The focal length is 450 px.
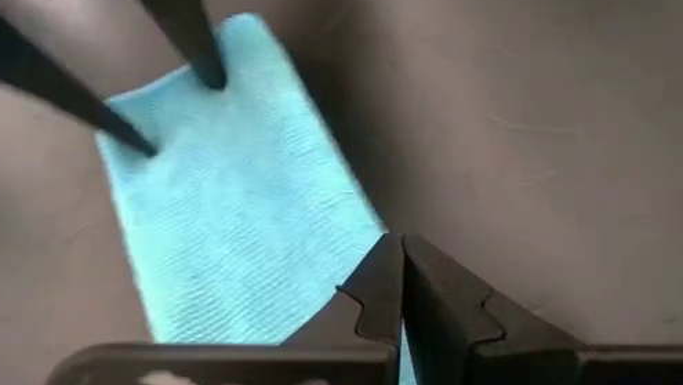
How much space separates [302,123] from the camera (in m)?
0.165

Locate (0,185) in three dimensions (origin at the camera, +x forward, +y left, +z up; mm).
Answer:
(209, 157, 3)

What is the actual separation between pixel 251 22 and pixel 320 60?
0.131 ft

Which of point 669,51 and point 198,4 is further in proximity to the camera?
point 198,4

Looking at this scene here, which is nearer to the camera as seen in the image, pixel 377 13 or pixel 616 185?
pixel 616 185

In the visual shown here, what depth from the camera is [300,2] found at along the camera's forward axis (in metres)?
0.185

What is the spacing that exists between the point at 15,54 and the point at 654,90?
0.193 metres

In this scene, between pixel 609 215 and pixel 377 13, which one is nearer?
pixel 609 215

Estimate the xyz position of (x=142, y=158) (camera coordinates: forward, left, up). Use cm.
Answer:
(18.6, 8.2, 1.4)

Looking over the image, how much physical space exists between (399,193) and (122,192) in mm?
114

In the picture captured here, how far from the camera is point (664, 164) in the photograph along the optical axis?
0.120 m

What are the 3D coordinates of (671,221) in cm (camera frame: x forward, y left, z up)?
(11.6, -8.8, -0.8)

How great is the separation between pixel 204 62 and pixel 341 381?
16.8 cm

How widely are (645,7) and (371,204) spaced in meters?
0.106

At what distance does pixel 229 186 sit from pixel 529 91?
0.362ft

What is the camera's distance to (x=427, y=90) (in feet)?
0.499

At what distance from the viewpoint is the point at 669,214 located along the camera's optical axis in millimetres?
116

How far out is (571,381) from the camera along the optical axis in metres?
0.036

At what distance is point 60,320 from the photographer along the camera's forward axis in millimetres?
174

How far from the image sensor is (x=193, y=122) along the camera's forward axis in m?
0.185

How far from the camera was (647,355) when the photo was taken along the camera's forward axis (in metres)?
0.034
